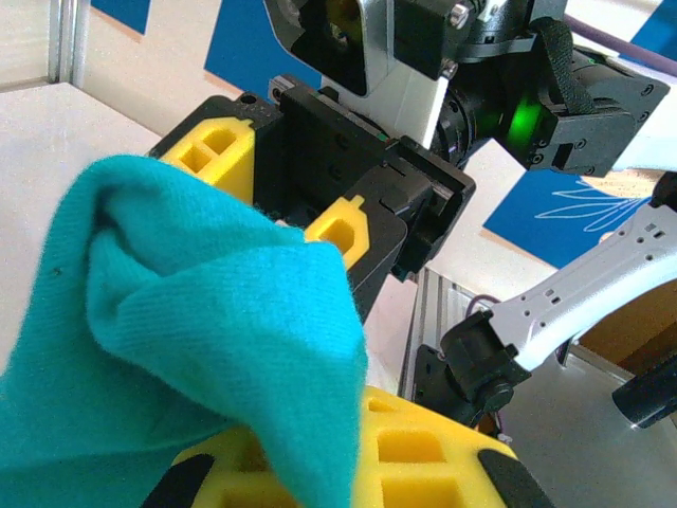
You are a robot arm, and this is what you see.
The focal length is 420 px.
Pixel 536,221 and the cloth at 190,349: which is further from the camera? -> Pixel 536,221.
Pixel 595,251 and pixel 562,436: which is further from the camera? -> Pixel 562,436.
Pixel 16,313 and pixel 40,143: which is further from the camera? -> Pixel 40,143.
Pixel 20,129 and pixel 530,262: which is further from the camera? -> Pixel 530,262.
What is the direct line distance between the cloth at 190,349 and pixel 536,221 (millimeters)? -> 721 millimeters.
how far apart pixel 16,313 and pixel 530,262
Measure in millimeters. -> 723 millimeters.
Checking: how far is pixel 595,251 from pixel 40,143 (millimeters)? -> 696 millimeters.
How distant is pixel 562,436 from pixel 20,129 (millimeters)? -> 875 millimeters.
